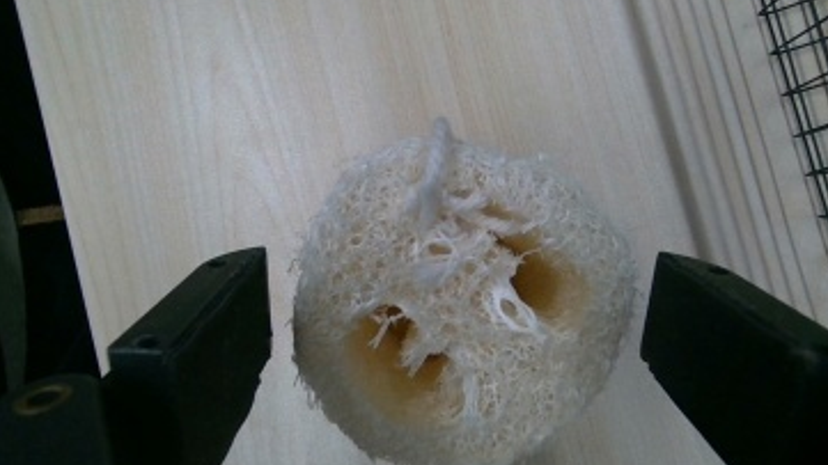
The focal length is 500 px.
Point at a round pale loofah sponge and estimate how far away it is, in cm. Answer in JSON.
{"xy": [466, 285], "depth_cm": 8.8}
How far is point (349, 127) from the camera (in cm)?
17.0
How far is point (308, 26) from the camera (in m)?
0.173
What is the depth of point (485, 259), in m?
0.088
